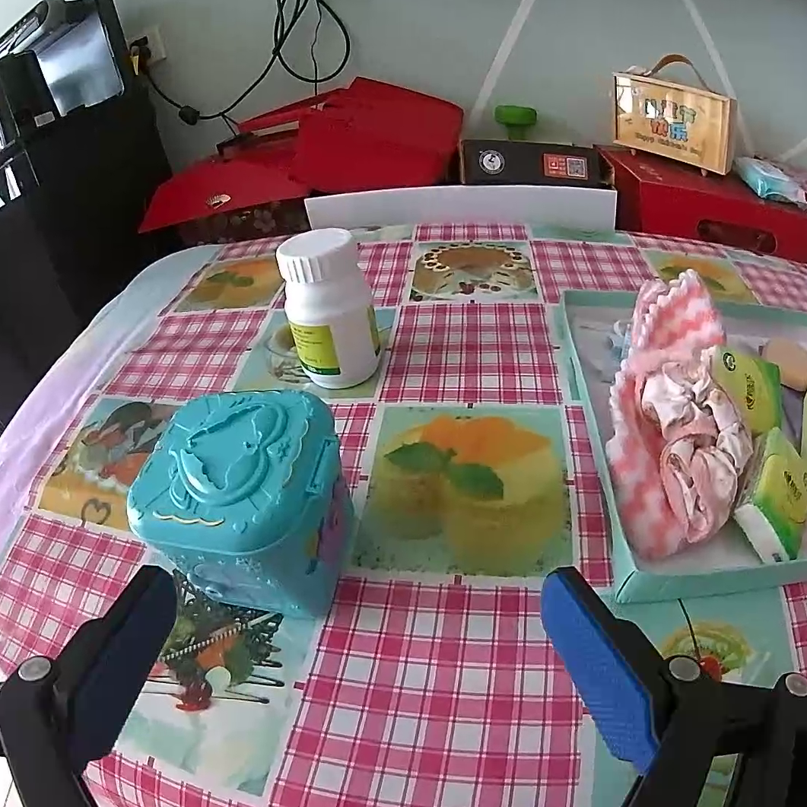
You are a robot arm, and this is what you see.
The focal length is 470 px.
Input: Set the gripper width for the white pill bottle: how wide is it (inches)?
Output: ~2.2in
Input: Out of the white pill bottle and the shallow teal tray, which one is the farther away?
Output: the white pill bottle
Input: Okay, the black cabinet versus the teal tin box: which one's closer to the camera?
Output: the teal tin box
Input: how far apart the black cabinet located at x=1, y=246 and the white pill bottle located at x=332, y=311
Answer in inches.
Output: ~30.8in
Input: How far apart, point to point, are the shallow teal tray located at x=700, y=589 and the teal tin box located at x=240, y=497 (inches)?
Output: ~8.2in
